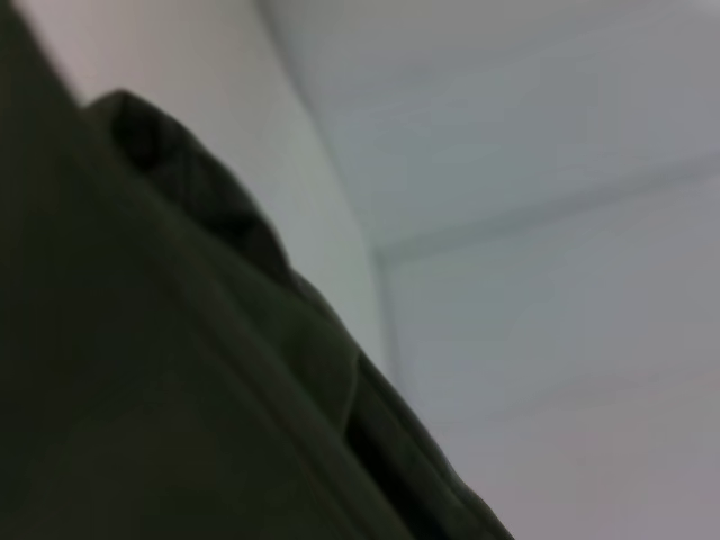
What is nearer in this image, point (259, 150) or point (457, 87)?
point (259, 150)

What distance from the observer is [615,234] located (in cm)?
110.9

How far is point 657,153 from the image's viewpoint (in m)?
1.134

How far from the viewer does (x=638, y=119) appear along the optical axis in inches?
42.80

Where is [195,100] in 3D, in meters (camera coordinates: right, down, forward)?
(-0.137, -0.152, 0.602)

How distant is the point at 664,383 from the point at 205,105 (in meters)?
0.712

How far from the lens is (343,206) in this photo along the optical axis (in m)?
1.190

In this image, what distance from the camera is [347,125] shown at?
41.48 inches

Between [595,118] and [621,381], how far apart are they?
1.342 ft

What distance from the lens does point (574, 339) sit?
3.377 feet

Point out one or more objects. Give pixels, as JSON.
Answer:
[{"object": "shirt", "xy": [169, 370]}]

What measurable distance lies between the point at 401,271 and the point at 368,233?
95 millimetres

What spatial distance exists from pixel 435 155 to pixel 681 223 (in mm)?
396

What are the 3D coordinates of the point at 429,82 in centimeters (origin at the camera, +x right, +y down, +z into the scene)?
(11.2, -28.0, 100.2)

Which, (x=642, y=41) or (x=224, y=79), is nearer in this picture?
(x=224, y=79)

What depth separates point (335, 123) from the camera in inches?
41.36

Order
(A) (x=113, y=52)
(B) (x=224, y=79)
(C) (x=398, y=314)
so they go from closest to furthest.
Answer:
(A) (x=113, y=52), (B) (x=224, y=79), (C) (x=398, y=314)

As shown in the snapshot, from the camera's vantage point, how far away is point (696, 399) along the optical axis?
3.010 ft
